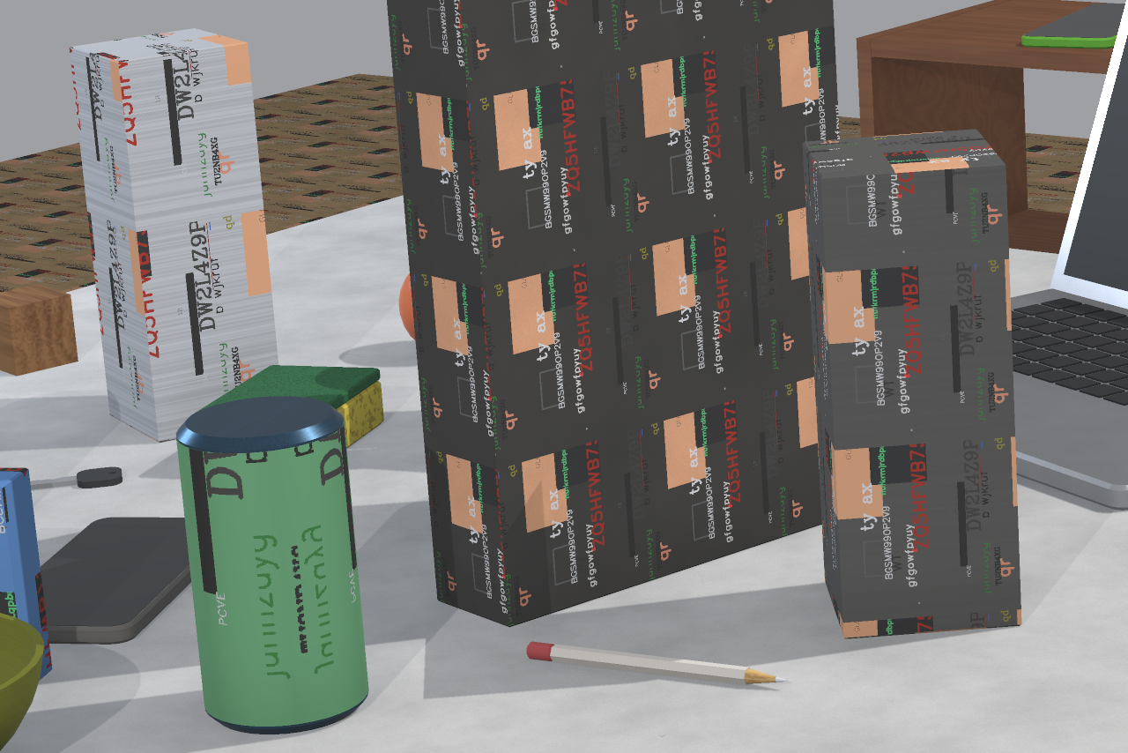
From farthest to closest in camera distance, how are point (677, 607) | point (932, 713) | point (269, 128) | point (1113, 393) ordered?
point (269, 128) > point (1113, 393) > point (677, 607) > point (932, 713)

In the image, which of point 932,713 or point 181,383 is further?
point 181,383

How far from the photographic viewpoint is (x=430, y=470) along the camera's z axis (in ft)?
4.572

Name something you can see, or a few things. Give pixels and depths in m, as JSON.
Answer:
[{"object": "block", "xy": [36, 330], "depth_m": 1.846}, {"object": "box", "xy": [174, 222], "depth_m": 1.666}]

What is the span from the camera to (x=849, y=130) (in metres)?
6.768

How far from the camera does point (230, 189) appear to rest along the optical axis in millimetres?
1678

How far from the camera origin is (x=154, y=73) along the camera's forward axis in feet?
5.397

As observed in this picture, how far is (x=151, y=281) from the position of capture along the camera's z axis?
5.468ft

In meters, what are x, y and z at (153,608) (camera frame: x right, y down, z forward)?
(-0.179, 0.102, 1.412)

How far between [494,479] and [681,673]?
12.3 cm

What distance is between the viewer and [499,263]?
4.384 feet

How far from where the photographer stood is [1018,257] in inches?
76.84

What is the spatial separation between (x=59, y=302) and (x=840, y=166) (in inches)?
27.02

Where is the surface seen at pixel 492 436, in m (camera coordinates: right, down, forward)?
(-0.030, 0.025, 1.351)

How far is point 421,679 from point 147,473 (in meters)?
0.357

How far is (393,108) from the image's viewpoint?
7.392 m

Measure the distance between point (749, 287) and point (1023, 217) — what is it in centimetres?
126.9

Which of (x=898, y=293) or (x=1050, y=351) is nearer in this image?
(x=898, y=293)
